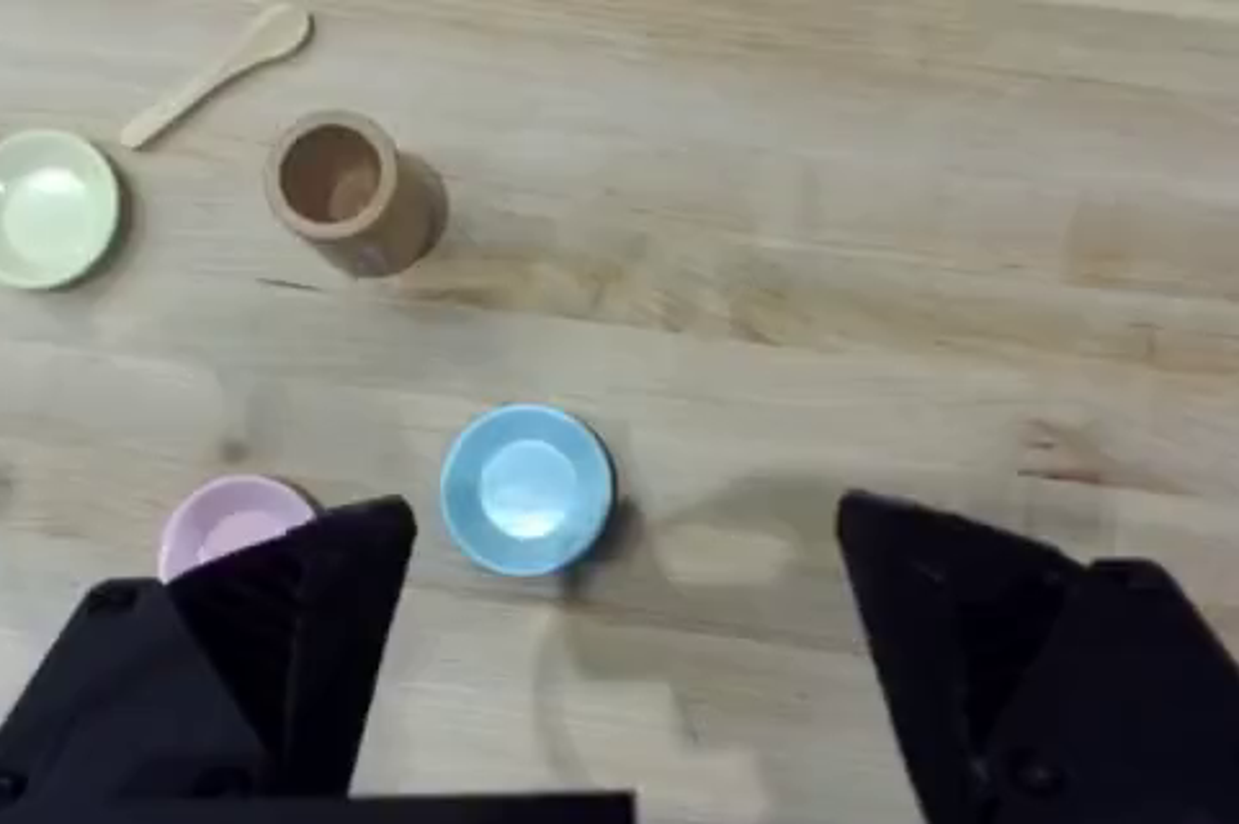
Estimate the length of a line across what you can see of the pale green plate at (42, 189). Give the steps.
Actual size ≈ 7.8 cm
Opposite edges: (39, 130), (39, 287)
Size in the image = 287 - 130 = 157 px
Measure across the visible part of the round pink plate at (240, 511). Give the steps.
Actual size ≈ 6.4 cm
Opposite edges: (160, 543), (292, 489)
Size in the image = sqrt((292 - 160)^2 + (543 - 489)^2) = 143 px
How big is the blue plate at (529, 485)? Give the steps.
Actual size ≈ 7.9 cm
Opposite edges: (441, 490), (614, 490)
Size in the image = 614 - 441 = 173 px
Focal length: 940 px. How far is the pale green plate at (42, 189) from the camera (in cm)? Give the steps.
Depth = focal length * actual size / size in the image = 940 * 7.8 / 157 = 46.7 cm
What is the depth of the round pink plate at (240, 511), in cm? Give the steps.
Depth = focal length * actual size / size in the image = 940 * 6.4 / 143 = 42.1 cm
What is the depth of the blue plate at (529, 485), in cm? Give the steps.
Depth = focal length * actual size / size in the image = 940 * 7.9 / 173 = 42.9 cm
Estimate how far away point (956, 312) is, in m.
0.434
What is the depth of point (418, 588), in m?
0.436
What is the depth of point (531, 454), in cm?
43.3
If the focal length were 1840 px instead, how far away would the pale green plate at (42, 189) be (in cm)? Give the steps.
Depth = focal length * actual size / size in the image = 1840 * 7.8 / 157 = 91.4 cm
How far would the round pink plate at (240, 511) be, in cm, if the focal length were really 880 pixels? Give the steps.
Depth = focal length * actual size / size in the image = 880 * 6.4 / 143 = 39.4 cm
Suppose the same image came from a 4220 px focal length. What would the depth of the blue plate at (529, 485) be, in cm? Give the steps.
Depth = focal length * actual size / size in the image = 4220 * 7.9 / 173 = 192.7 cm
